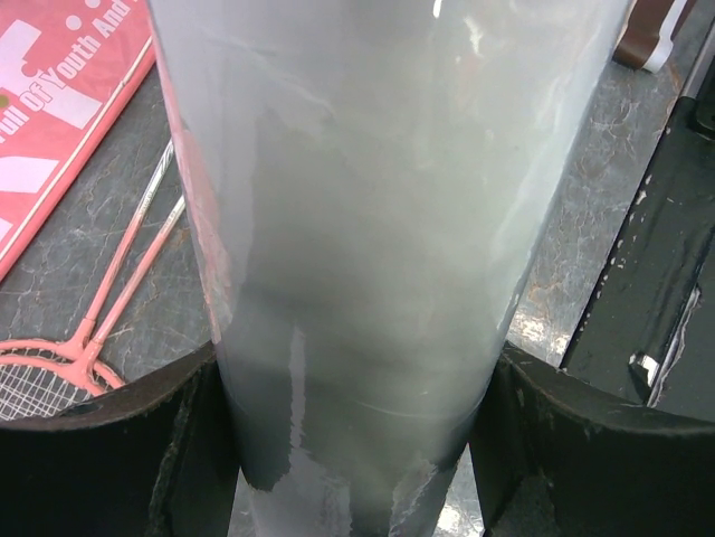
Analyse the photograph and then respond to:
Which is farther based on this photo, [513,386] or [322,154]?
[513,386]

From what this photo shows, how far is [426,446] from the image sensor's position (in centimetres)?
9.4

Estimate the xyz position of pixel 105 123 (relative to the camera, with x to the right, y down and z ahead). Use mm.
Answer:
(-207, -117, 347)

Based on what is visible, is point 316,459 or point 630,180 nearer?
point 316,459

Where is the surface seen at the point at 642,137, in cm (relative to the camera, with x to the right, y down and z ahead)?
(22.6, -10.7, 35.0)

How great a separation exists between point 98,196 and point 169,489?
332mm

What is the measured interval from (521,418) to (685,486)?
4.1cm

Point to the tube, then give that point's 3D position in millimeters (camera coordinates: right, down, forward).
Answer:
[380, 224], at (2, -6, 62)

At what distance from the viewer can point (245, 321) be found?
3.10 inches

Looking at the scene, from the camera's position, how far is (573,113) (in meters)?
0.064

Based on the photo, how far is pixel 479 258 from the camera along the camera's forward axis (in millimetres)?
69

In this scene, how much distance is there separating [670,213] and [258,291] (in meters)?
0.370

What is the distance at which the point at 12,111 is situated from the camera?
344mm

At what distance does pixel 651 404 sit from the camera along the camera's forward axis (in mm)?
306

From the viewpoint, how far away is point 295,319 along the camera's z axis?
0.241 feet

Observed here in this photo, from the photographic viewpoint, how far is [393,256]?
0.065m

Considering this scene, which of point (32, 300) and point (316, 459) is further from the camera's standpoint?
point (32, 300)

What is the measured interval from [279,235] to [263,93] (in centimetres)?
2.0
